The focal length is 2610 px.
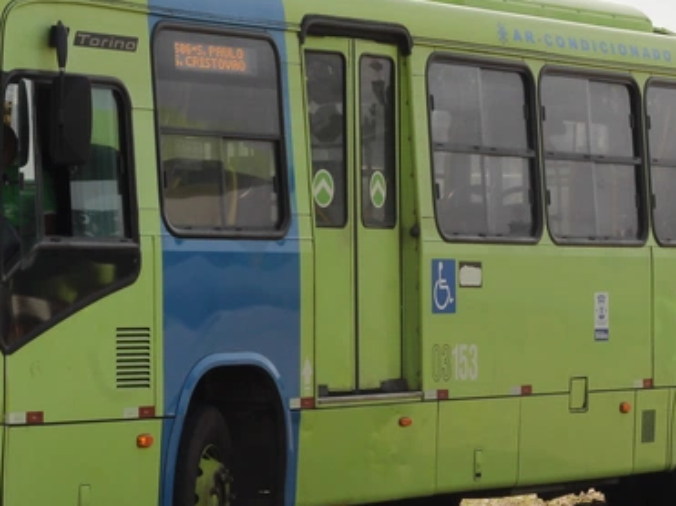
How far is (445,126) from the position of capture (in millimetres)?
15779

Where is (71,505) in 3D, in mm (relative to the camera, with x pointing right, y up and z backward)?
(-1268, -1204, -12411)

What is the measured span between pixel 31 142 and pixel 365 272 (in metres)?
3.12

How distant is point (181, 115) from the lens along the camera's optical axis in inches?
531

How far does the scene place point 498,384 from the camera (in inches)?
630

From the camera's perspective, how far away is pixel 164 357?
42.8 feet

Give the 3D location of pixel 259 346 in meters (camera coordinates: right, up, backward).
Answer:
(-0.41, -0.50, -13.82)

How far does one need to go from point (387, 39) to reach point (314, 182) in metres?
1.22

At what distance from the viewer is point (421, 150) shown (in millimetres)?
15435

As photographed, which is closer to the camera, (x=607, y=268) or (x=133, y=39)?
(x=133, y=39)

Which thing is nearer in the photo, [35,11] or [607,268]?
[35,11]

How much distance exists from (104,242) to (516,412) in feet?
14.1

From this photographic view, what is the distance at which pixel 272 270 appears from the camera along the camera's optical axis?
45.8 ft

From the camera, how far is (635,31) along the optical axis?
60.9 feet

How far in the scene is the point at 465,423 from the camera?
617 inches

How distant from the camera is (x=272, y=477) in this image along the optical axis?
13.9m

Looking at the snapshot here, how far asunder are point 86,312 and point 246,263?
1.41 meters

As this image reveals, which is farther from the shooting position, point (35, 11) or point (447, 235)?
point (447, 235)

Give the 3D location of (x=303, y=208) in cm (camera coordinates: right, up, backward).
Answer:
(-19, 24, -1434)

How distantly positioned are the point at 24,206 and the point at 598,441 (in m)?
6.00

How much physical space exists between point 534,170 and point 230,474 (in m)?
3.81
